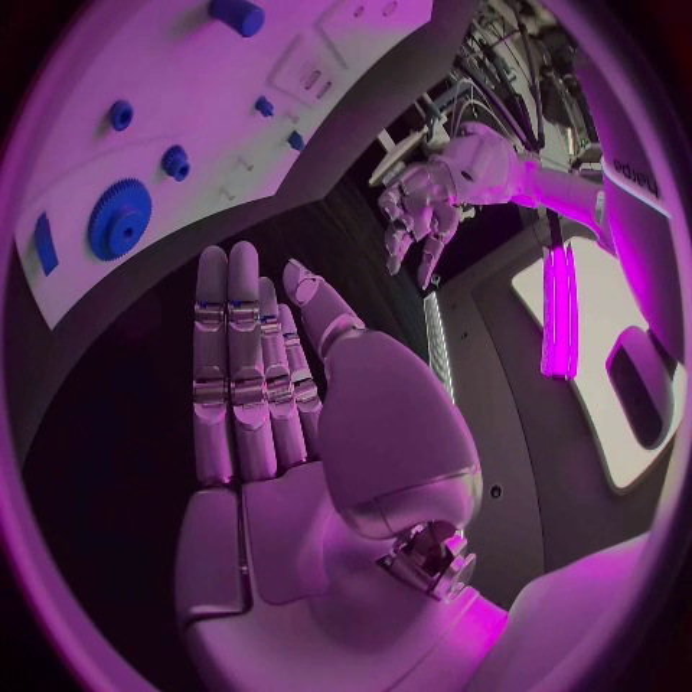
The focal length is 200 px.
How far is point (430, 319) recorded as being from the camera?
2.59m

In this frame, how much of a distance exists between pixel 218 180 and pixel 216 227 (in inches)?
4.05

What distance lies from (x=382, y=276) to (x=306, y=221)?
3.179ft

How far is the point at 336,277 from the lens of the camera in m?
1.28

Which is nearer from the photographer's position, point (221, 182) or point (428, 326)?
point (221, 182)

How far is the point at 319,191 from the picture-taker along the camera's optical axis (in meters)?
0.60

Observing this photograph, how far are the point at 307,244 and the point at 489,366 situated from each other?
179.5 centimetres

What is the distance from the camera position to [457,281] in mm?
2650

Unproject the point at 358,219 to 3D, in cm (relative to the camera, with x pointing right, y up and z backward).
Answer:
(19.4, 112.6, -199.1)

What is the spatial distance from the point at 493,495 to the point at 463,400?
75.1 centimetres

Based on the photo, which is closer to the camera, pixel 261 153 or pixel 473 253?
pixel 261 153

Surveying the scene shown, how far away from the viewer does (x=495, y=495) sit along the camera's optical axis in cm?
94.1

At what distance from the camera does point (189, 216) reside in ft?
0.58

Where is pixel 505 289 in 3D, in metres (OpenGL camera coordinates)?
(2.009, 0.559, -1.839)

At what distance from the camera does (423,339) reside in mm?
2237

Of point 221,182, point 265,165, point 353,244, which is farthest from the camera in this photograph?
point 353,244

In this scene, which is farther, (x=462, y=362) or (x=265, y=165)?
(x=462, y=362)

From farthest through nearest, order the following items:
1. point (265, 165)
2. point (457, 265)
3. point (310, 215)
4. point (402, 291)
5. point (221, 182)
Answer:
1. point (457, 265)
2. point (402, 291)
3. point (310, 215)
4. point (265, 165)
5. point (221, 182)

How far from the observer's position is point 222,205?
0.738 feet

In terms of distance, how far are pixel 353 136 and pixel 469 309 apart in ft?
7.83

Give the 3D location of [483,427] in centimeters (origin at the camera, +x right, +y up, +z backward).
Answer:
(115.3, -52.7, -127.1)

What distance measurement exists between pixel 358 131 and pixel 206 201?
41.8cm

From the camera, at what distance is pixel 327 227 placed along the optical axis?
1.45m
